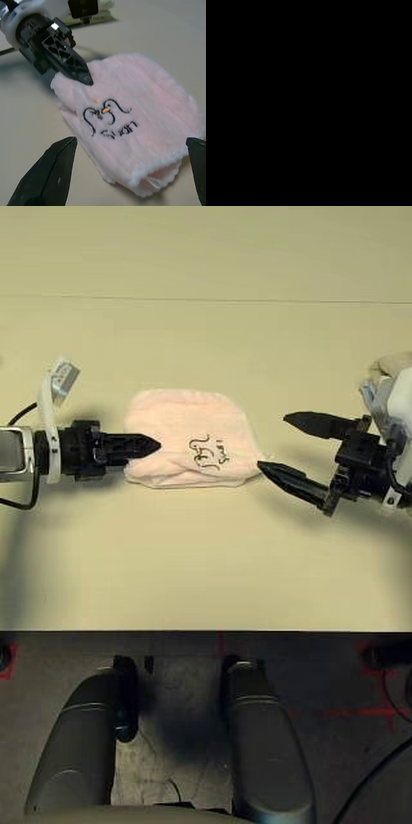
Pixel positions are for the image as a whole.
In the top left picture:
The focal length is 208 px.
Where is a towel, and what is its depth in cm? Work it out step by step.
Pixel: (154, 106)
Edge pixels: (83, 148), (179, 84)
Span in pixels = sqrt((179 - 83)^2 + (148 - 84)^2) = 115 px
Physical span ≈ 13.9 cm
Distance = focal length * physical span / span in pixels = 208 * 13.9 / 115 = 25.1 cm
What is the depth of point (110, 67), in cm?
27.4
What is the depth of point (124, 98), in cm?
24.1
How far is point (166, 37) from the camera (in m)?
0.454
